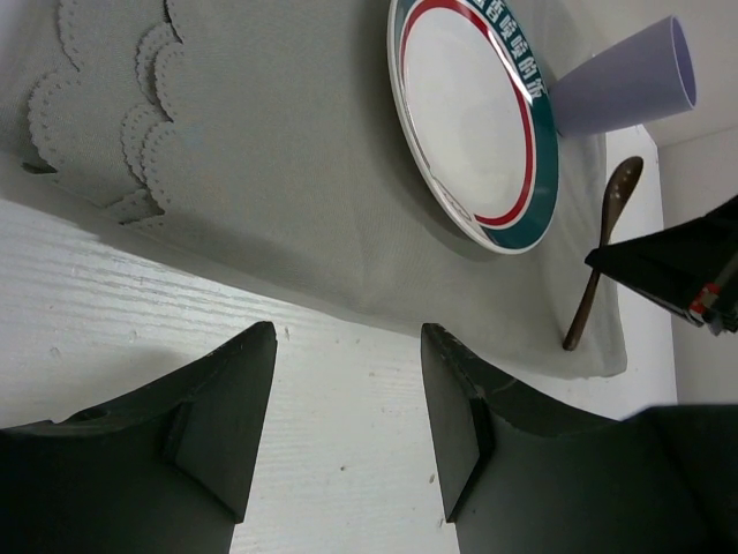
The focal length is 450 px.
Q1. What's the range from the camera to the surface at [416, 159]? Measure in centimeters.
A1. 24 centimeters.

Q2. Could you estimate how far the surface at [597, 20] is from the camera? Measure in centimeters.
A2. 54 centimeters.

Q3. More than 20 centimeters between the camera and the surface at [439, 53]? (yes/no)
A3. Yes.

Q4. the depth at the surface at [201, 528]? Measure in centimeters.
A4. 8 centimeters.

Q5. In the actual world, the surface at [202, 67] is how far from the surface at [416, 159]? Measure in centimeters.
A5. 11 centimeters.

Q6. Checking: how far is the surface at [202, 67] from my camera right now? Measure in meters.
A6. 0.17 meters.

